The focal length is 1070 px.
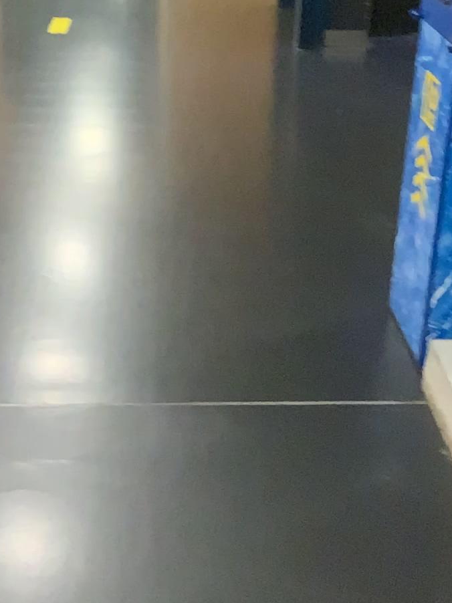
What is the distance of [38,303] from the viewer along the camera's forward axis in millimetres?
3120

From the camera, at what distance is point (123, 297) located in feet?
10.4

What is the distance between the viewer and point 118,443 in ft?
8.21

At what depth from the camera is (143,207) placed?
3.81 m

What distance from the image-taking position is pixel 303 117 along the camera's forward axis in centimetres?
492

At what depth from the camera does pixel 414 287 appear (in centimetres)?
276

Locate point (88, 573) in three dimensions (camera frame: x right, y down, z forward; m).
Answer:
(-0.27, 0.53, 2.09)

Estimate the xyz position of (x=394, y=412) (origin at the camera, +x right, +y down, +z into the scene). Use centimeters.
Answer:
(41, 27, 265)

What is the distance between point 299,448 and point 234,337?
534mm

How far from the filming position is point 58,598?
2.03 metres

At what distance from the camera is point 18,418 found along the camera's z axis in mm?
2584

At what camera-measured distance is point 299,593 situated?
2.07m

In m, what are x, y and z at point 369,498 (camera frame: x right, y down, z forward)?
(0.31, 0.43, 2.34)
